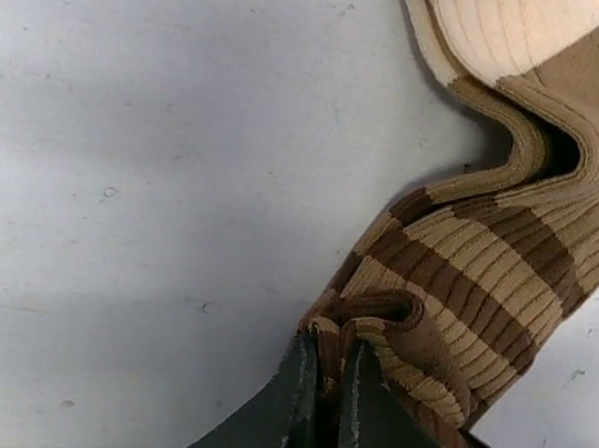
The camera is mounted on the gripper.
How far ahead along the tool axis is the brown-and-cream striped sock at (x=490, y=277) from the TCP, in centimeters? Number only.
1.5
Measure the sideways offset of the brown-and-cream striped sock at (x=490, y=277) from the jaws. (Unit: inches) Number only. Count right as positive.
+1.5
